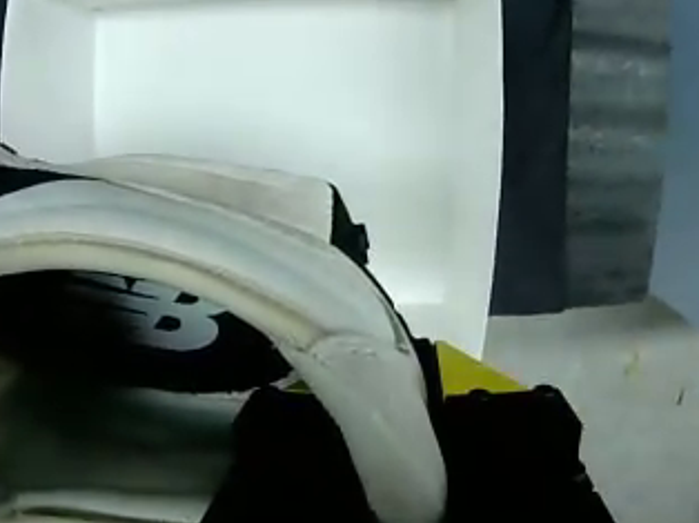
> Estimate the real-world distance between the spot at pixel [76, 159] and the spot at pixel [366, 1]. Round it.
32 cm.
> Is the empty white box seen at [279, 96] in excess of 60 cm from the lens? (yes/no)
No.
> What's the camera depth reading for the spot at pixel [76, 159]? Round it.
41 cm.
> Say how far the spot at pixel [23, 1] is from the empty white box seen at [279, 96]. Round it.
25 cm.
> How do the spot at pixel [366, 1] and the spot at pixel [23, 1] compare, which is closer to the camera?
The spot at pixel [23, 1].
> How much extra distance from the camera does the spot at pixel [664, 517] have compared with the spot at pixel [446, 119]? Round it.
135 cm.
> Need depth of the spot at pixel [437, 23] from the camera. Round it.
38 cm.
